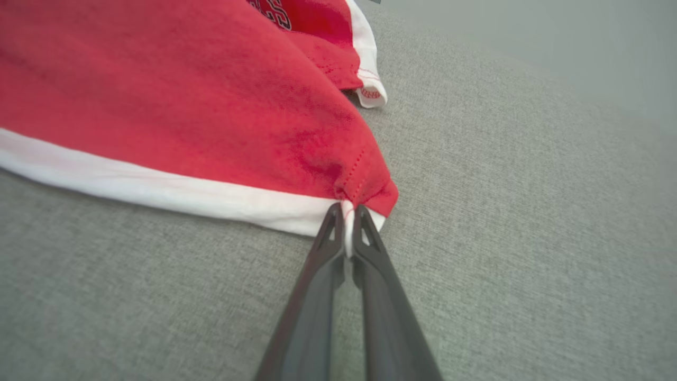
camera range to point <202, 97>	0.109 m
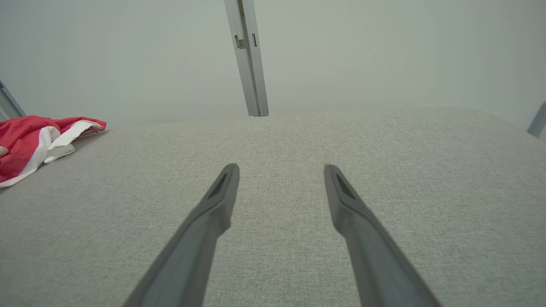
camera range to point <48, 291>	0.194 m
